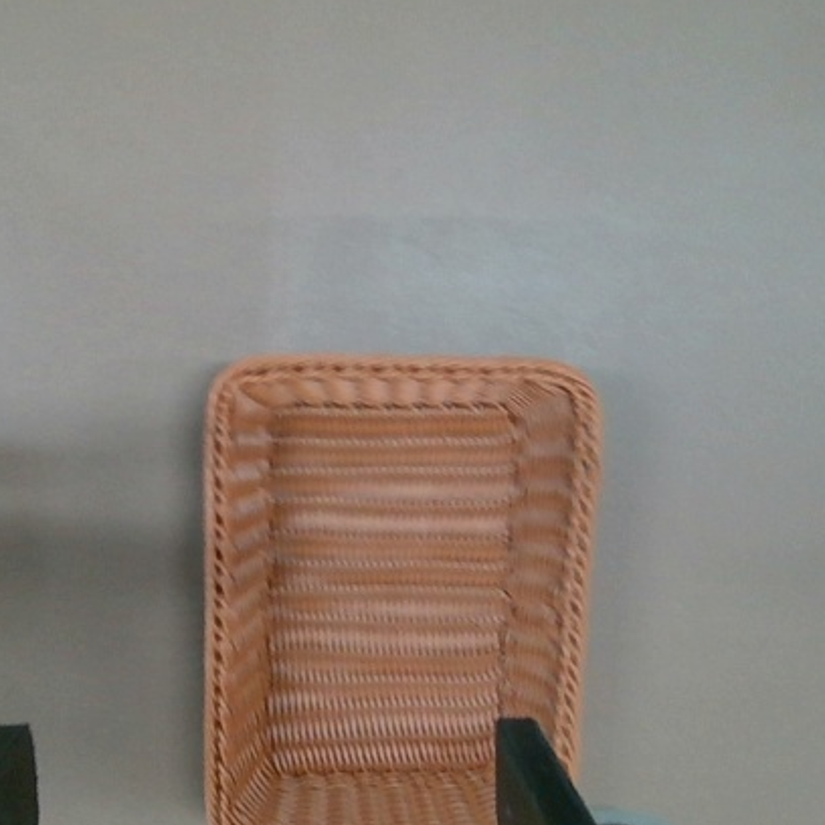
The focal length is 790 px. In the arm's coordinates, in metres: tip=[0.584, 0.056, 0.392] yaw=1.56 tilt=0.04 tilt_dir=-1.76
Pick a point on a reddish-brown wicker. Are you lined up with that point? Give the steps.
Reddish-brown wicker: pixel (401, 506)
Going straight down, the gripper lands at: (317, 474)
Gap right in the image: about 0.059 m
Gap up in the image: about -0.023 m
Image right, in the arm's axes = (cos(yaw), sin(yaw)) = (cos(1.56), sin(1.56)) = (0.011, 1.000)
Image up, in the arm's axes = (-sin(yaw), cos(yaw)) = (-1.000, 0.011)
Move = gap right * image right + gap up * image up = 0.059 * (0.011, 1.000) + (-0.023) * (-1.000, 0.011) = (0.024, 0.059) m
Target = tip + move = (0.584, 0.056) + (0.024, 0.059) = (0.608, 0.115) m
Length of the move = sqrt(0.024^2 + 0.059^2) = 0.064 m
Lined up (within 0.02 m)? 0.064 >= 0.02, so no
